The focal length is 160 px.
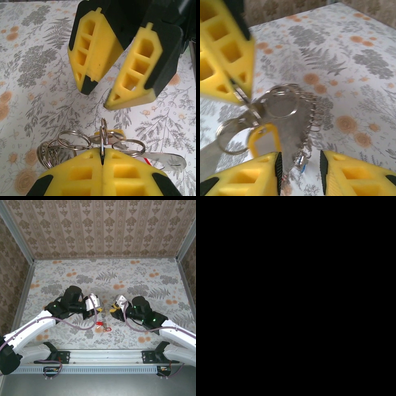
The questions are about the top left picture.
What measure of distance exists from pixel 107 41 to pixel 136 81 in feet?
0.143

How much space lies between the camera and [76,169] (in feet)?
0.234

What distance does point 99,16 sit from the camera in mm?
114

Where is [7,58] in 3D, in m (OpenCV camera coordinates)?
(-0.262, -0.114, 0.462)

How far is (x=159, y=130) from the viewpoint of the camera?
30.0 centimetres

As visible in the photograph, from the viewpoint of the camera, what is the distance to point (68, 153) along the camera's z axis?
20.7cm

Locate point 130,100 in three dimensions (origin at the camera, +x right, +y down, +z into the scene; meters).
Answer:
(0.022, 0.002, 0.108)

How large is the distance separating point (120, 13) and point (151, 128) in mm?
234

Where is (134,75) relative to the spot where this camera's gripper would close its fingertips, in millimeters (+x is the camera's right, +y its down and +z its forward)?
(21, -49, 11)

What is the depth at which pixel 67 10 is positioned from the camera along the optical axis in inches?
22.04

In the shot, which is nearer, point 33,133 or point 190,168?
point 190,168

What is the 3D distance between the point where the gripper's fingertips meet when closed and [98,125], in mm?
228

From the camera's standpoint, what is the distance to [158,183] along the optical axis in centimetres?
5.7

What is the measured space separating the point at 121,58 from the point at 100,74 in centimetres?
28.3

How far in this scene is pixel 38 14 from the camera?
1.868 ft

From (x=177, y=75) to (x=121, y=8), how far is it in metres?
0.289

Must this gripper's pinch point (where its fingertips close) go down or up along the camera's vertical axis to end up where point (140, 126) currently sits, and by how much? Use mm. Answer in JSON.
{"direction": "down", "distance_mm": 22}

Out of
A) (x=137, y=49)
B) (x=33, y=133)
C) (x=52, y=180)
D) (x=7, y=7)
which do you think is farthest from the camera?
(x=7, y=7)

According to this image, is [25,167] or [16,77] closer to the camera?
[25,167]

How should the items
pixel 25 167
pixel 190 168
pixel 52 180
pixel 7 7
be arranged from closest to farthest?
pixel 52 180, pixel 190 168, pixel 25 167, pixel 7 7

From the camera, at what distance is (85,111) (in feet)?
1.118

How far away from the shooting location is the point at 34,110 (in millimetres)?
357

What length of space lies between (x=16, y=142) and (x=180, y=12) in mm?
346

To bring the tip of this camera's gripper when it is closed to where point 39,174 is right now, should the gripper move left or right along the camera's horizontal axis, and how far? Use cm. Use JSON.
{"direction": "left", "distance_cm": 10.7}

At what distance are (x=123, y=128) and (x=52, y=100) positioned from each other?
0.173 metres

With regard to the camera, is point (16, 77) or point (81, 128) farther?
point (16, 77)

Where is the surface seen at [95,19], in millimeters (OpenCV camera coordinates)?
(-2, -58, 116)
